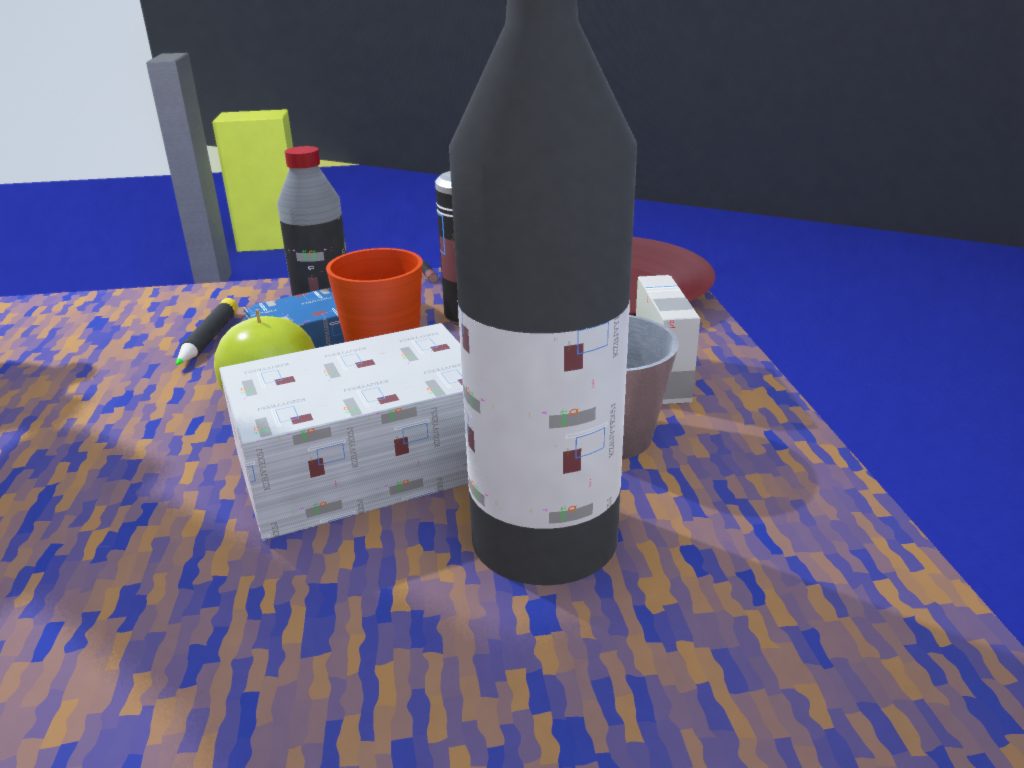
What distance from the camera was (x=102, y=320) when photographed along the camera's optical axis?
0.799 metres

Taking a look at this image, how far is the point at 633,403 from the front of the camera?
1.772ft

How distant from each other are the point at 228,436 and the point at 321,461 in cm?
14.8

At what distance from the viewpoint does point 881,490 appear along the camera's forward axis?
1.749 ft

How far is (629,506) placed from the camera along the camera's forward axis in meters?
0.524

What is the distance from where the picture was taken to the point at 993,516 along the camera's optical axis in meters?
1.944

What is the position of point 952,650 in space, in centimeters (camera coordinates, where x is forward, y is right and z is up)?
(41.5, 22.0, -13.3)

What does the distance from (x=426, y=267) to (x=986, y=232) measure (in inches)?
136.08

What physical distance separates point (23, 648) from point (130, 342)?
379 mm

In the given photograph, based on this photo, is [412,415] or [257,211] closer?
[412,415]

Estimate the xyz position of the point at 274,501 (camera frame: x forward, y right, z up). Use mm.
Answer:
(494, -141, -70)

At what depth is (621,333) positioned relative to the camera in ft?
1.354

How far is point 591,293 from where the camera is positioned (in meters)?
0.385

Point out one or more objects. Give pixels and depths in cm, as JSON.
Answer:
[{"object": "box", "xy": [348, 427], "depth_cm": 49.2}, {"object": "cup", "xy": [376, 297], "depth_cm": 60.9}]

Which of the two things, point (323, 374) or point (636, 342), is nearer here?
point (323, 374)

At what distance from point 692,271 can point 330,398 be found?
45.4 centimetres

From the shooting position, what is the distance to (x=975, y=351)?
268.4cm

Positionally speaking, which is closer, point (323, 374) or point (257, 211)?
point (323, 374)
